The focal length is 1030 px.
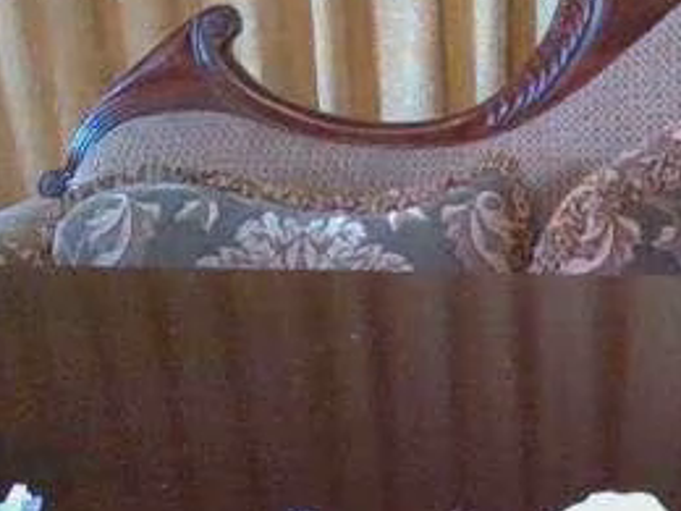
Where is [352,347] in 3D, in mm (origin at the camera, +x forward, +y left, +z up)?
(416, -6, -37)

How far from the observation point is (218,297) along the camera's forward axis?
50.2 cm

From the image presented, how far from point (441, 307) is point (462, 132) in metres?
1.24

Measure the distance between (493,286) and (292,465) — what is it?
183mm

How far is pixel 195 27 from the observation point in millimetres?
1753

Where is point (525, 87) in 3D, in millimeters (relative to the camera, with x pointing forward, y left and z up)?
(1634, -293, 264)

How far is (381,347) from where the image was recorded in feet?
1.36

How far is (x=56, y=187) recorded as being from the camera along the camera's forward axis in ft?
6.10

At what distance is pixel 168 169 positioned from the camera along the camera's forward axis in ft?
5.26

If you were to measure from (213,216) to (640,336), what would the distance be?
117.5cm

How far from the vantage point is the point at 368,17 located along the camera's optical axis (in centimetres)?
222.5

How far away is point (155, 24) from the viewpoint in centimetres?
235.0

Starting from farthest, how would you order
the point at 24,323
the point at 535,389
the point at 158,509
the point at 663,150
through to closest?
the point at 663,150, the point at 24,323, the point at 535,389, the point at 158,509

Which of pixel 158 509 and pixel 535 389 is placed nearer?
pixel 158 509

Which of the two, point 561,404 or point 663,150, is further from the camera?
point 663,150

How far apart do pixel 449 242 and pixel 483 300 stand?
1.00m

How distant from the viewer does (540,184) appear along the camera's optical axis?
1519 millimetres

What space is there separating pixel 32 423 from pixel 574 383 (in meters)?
0.19

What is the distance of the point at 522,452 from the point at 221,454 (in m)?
0.10

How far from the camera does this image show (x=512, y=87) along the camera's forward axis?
64.57 inches

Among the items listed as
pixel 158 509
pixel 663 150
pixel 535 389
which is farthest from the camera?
pixel 663 150

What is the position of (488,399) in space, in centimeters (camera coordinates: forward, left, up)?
(35.5, -5.2, -5.0)
